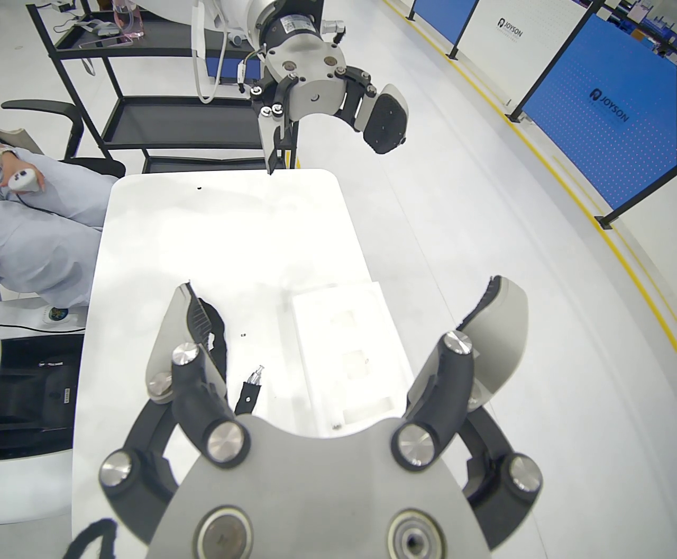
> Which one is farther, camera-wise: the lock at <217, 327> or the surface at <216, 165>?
the surface at <216, 165>
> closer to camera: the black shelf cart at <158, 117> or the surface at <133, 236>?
the surface at <133, 236>
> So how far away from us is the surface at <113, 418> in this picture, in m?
about 0.402 m
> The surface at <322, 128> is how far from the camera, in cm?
about 186.8 cm
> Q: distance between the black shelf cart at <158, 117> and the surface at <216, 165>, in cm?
about 32.3 cm
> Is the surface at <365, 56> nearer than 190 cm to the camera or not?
no
